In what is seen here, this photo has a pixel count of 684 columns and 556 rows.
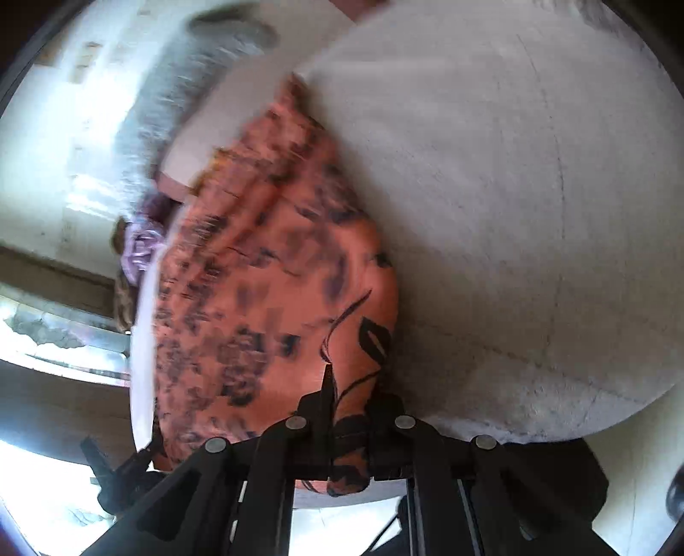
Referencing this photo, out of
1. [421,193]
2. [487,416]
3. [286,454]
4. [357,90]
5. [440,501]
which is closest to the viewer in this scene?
[440,501]

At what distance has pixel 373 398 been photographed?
0.094 m

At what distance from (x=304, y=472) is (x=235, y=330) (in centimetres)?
14.4

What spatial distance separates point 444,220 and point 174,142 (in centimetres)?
74.7

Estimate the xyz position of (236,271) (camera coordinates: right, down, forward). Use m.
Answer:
(-0.091, -0.021, 0.211)

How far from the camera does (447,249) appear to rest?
4.78 inches

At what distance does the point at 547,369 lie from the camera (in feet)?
0.268

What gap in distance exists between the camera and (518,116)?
0.353ft

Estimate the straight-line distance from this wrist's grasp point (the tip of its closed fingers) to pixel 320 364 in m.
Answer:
0.013

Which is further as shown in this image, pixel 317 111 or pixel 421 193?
pixel 317 111

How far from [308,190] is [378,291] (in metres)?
0.109

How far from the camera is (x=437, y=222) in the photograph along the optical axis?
0.422 feet

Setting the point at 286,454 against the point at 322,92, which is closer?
the point at 286,454

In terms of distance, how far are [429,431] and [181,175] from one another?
2.711ft

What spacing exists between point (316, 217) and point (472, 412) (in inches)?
5.62

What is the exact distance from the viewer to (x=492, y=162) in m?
0.114

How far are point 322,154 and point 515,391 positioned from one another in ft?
0.694

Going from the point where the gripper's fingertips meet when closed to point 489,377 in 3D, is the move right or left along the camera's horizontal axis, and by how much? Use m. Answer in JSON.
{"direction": "right", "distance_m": 0.062}

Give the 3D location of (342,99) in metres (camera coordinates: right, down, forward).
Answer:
(-0.001, -0.223, 0.237)

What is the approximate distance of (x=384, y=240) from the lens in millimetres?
146

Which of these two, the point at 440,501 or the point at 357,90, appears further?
the point at 357,90

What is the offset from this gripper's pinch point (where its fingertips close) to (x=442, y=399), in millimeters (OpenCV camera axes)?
(44, 10, -21)

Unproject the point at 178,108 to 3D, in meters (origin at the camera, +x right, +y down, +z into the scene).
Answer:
(-0.404, -0.461, 0.426)

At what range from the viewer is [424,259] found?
0.128 m

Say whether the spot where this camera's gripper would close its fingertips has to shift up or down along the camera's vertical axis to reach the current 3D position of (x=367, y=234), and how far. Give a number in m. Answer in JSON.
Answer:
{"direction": "up", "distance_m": 0.070}

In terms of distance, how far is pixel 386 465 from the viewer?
0.215 ft

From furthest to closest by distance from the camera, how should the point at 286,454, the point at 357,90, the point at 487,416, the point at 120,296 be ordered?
the point at 120,296
the point at 357,90
the point at 487,416
the point at 286,454
